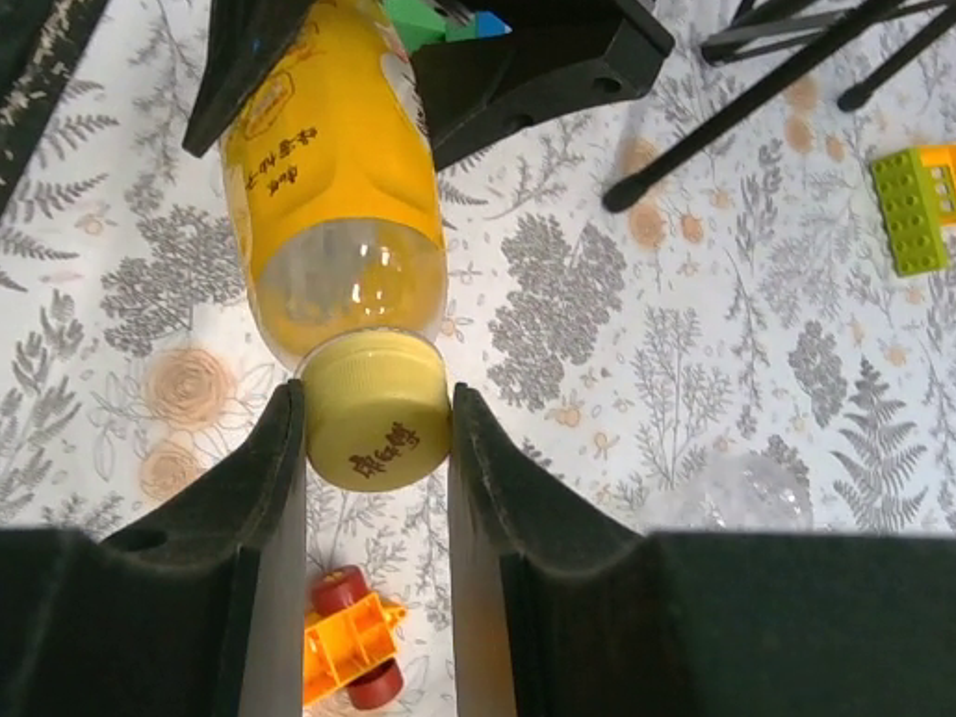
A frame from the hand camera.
Identify which of the orange toy car and the bottle is farther from the gripper's fingertips.
=> orange toy car
depth check: moving the yellow cap at (375, 385) to the orange toy car, does it go closer to the camera or farther from it?
=> farther
In this photo, which way must the yellow cap at (375, 385) travel vertically to reach the bottle: up or down?
=> up
